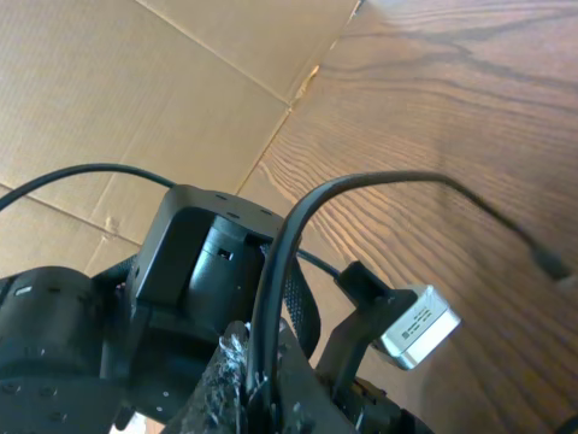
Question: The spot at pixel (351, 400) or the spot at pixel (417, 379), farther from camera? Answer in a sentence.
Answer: Given the spot at pixel (351, 400) and the spot at pixel (417, 379), the farther one from the lens is the spot at pixel (417, 379).

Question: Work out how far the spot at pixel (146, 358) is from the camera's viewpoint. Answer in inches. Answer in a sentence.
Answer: The distance from the camera to the spot at pixel (146, 358) is 6.6 inches.

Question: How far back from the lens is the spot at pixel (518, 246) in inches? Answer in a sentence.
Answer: The depth of the spot at pixel (518, 246) is 11.2 inches.

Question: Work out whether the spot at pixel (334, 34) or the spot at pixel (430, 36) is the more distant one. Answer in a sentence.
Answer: Of the spot at pixel (334, 34) and the spot at pixel (430, 36), the one with the larger depth is the spot at pixel (334, 34).

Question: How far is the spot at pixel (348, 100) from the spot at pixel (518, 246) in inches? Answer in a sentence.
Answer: Measured in 3D, the distance from the spot at pixel (348, 100) to the spot at pixel (518, 246) is 14.0 inches.

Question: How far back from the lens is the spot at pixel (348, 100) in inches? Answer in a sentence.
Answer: Relative to the camera, the spot at pixel (348, 100) sits at a depth of 22.7 inches.

